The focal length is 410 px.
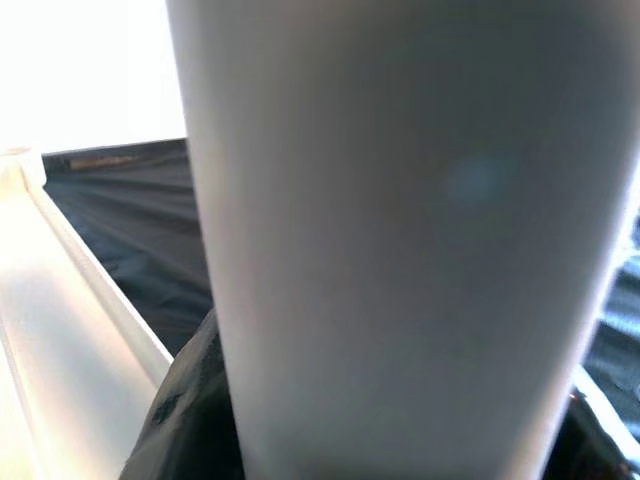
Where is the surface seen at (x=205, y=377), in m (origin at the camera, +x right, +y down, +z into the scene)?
(-0.018, 0.022, 0.062)

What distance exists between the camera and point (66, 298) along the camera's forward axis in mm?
299

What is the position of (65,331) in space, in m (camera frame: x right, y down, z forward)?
(-0.167, 0.063, 0.265)

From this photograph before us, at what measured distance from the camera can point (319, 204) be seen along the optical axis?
0.155ft

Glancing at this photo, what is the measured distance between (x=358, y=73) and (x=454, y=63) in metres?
0.010

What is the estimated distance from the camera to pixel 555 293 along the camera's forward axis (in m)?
0.053

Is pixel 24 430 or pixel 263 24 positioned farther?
pixel 24 430

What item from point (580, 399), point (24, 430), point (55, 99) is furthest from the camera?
point (55, 99)

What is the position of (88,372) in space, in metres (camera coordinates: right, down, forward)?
(-0.134, 0.079, 0.234)

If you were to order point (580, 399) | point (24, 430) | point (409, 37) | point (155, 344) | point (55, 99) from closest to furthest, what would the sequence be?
point (409, 37)
point (580, 399)
point (24, 430)
point (155, 344)
point (55, 99)

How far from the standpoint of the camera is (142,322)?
0.885 ft

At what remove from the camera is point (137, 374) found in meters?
0.235

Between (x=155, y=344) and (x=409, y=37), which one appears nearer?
(x=409, y=37)

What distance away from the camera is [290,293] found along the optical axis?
0.052m

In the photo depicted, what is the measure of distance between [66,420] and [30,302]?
0.417 feet

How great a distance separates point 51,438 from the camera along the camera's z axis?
0.190 metres

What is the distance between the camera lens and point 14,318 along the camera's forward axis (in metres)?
0.271

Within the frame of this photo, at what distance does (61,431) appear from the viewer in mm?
195

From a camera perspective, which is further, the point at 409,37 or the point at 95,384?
the point at 95,384

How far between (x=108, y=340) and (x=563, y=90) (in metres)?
0.283

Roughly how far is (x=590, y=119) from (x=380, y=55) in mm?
25

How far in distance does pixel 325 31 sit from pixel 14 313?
1.061ft
